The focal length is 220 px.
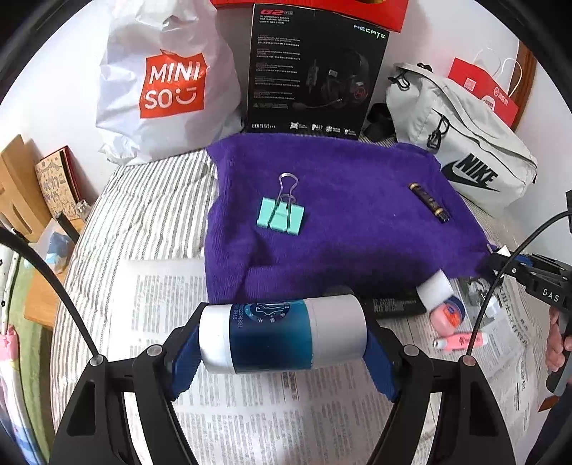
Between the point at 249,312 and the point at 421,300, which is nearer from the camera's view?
the point at 249,312

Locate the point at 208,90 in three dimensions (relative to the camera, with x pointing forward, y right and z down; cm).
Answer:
(20.7, -9.0, -19.3)

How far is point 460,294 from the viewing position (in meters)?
0.194

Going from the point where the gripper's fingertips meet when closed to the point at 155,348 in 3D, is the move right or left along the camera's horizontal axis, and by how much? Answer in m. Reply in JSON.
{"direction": "left", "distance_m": 0.048}

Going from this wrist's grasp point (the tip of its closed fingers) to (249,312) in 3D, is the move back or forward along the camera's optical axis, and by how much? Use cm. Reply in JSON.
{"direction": "back", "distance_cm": 4.1}

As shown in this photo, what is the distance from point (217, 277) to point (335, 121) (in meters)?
0.340

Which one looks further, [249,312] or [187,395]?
[187,395]

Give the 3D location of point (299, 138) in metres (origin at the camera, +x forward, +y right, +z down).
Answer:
(0.271, 0.022, -0.149)

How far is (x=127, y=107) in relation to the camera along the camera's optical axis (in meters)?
0.189

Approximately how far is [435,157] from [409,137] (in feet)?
0.193

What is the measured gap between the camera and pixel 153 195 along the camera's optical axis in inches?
9.38

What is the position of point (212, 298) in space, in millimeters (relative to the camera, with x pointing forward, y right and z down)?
(128, -43, 31)

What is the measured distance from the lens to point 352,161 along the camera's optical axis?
11.51 inches

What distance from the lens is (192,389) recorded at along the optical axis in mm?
128

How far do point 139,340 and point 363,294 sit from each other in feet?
0.627

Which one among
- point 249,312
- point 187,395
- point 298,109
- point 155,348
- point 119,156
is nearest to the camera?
point 155,348

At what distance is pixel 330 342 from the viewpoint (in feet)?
0.272

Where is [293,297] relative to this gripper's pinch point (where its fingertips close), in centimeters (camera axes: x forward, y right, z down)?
(3.0, 0.8, 0.1)

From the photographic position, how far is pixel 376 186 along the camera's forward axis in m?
0.277

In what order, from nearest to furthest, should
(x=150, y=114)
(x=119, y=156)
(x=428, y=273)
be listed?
(x=428, y=273) < (x=150, y=114) < (x=119, y=156)

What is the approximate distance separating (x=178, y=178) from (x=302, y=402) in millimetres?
288

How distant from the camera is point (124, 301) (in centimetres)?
15.5

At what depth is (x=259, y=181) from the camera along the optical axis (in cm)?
25.0

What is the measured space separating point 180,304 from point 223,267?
60 millimetres

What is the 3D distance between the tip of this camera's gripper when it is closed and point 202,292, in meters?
0.080

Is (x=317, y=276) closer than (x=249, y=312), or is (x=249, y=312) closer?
(x=249, y=312)

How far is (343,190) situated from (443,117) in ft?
0.781
